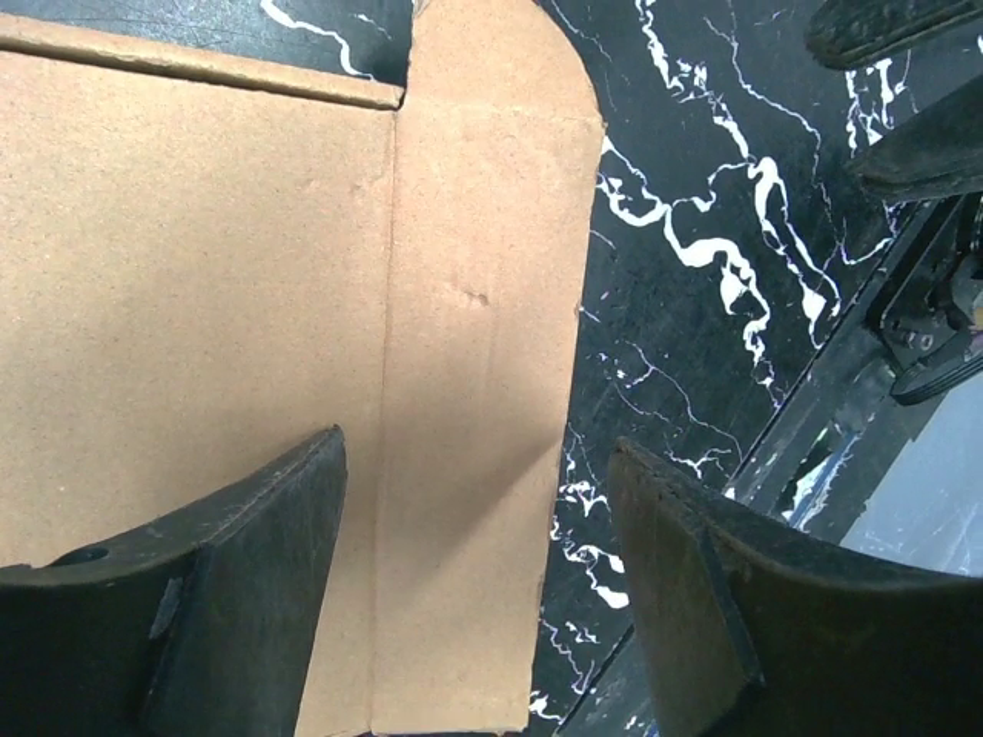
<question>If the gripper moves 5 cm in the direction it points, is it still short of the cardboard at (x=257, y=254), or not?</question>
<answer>No</answer>
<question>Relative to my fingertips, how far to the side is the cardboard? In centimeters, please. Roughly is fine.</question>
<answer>Left by 5 cm</answer>
